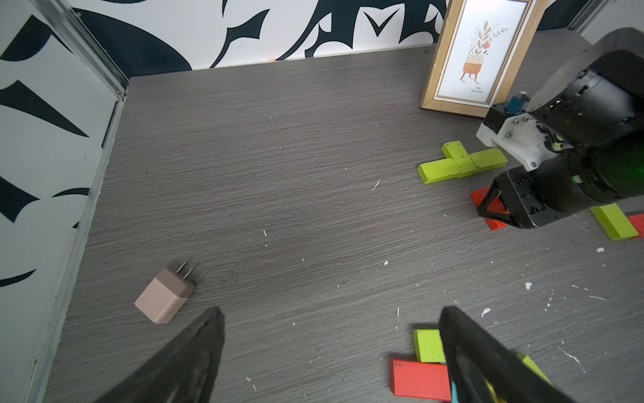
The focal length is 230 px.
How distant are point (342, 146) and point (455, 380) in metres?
0.350

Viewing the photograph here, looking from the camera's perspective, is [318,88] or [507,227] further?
[318,88]

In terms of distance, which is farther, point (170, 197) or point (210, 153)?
point (210, 153)

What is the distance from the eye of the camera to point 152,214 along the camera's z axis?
1.119ft

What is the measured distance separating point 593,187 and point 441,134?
0.236 metres

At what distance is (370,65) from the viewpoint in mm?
513

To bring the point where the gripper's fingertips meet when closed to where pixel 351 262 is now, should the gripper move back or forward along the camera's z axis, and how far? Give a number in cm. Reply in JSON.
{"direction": "forward", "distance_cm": 21.6}

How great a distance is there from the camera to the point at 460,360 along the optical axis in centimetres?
8.2

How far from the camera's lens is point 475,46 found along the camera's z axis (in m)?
0.377

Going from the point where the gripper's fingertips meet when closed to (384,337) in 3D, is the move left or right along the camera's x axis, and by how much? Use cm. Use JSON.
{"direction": "right", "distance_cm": 6.9}

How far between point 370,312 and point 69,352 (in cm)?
35.7

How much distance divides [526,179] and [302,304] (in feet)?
0.993

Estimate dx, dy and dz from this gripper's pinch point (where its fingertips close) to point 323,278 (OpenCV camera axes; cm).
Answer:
(-0.5, 5.5, 20.6)

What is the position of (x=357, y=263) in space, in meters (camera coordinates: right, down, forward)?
(0.041, 0.089, 0.311)

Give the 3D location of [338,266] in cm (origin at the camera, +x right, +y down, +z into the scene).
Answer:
(1.6, 9.2, 30.9)

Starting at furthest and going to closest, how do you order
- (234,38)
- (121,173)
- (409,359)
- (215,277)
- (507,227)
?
(234,38) > (121,173) > (507,227) > (215,277) > (409,359)

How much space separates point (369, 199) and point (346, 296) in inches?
5.44

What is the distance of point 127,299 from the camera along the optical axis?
28.7 cm

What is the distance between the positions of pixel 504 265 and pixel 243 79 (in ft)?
1.860

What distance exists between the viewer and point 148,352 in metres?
0.261

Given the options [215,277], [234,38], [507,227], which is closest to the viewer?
[215,277]

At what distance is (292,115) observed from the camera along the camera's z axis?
439 millimetres

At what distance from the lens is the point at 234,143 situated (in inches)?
15.93

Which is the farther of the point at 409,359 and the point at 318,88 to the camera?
the point at 318,88

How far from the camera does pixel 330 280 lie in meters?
0.300

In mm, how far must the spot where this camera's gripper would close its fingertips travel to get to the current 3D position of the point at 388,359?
224

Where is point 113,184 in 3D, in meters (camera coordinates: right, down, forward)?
(-0.349, -0.014, 0.365)
